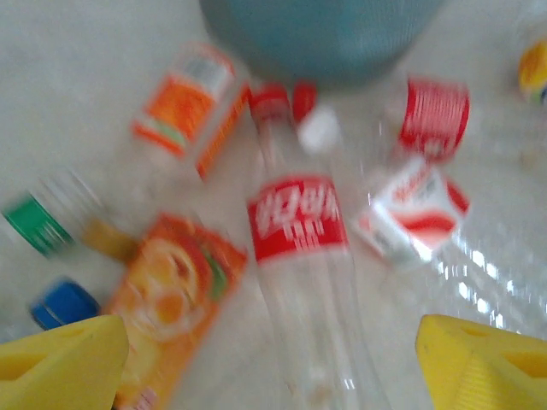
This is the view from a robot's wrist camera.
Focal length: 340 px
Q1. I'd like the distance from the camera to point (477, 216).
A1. Its depth is about 278 mm.

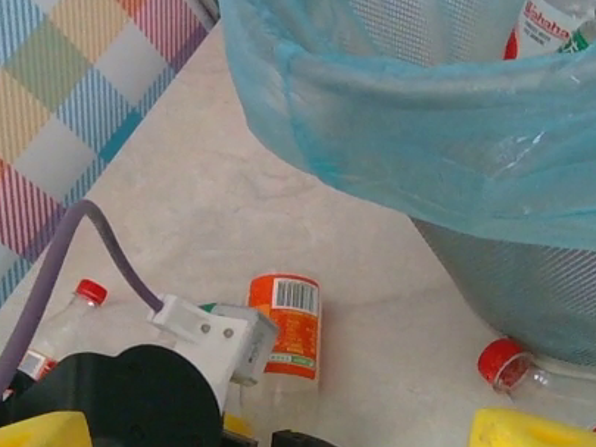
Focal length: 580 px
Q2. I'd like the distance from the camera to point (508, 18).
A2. Its depth is about 373 mm.

